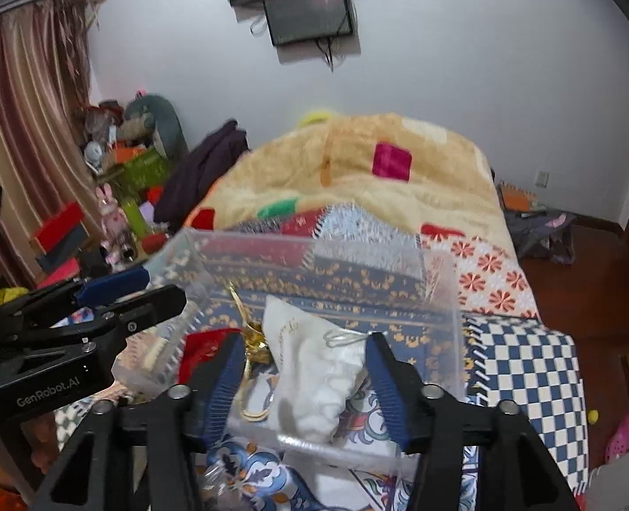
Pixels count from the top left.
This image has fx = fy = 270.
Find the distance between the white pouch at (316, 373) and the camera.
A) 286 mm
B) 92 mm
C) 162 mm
C
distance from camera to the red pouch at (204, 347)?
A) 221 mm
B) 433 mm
A
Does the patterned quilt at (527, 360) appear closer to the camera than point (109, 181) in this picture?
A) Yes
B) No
A
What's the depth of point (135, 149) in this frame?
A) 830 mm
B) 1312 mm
B
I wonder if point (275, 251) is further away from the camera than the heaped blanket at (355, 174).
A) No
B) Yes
A
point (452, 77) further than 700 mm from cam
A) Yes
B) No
A
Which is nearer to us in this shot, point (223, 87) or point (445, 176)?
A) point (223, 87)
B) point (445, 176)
B
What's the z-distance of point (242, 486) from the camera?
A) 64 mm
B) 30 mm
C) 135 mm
C
